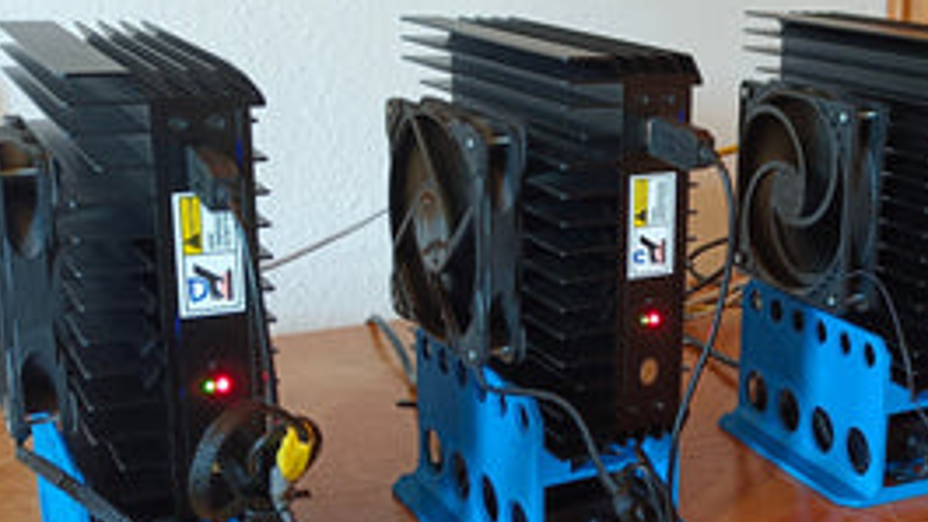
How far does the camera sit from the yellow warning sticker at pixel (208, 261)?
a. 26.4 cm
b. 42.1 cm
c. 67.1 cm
c
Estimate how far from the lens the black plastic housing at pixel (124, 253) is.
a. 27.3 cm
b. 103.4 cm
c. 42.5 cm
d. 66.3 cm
d
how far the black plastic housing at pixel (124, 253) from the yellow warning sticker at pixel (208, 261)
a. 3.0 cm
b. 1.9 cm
a
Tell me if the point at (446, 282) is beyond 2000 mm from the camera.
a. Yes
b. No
b
